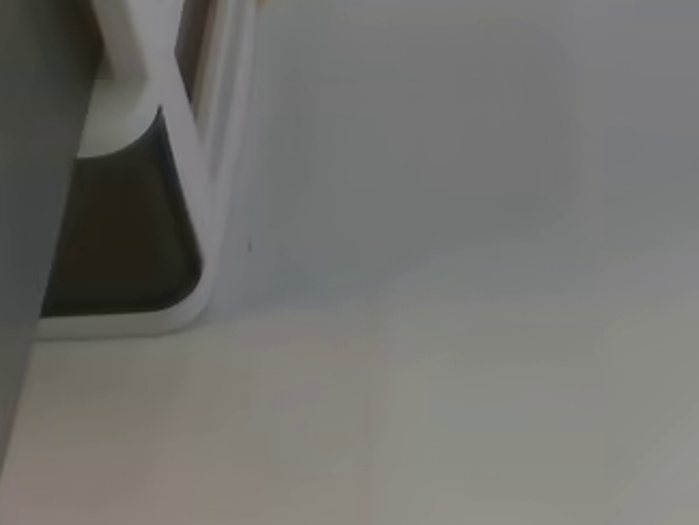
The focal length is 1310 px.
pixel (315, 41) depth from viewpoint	55.3 centimeters
